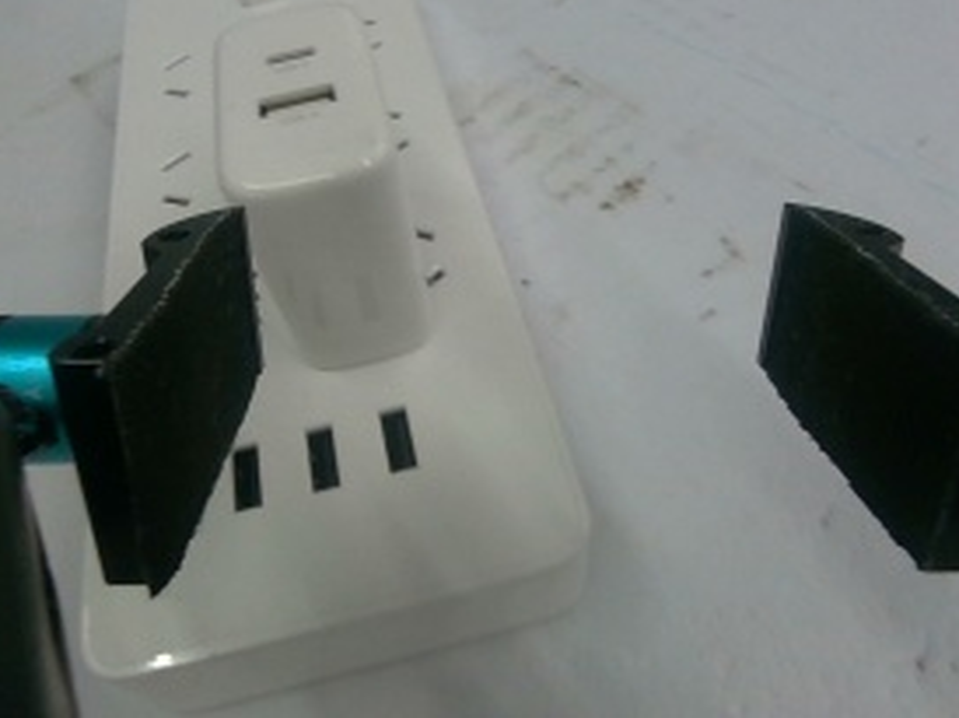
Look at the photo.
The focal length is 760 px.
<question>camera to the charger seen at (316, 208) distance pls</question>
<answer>12 centimetres</answer>
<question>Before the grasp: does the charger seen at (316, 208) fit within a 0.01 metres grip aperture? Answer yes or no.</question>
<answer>No</answer>
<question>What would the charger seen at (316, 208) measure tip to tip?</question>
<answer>7 centimetres</answer>
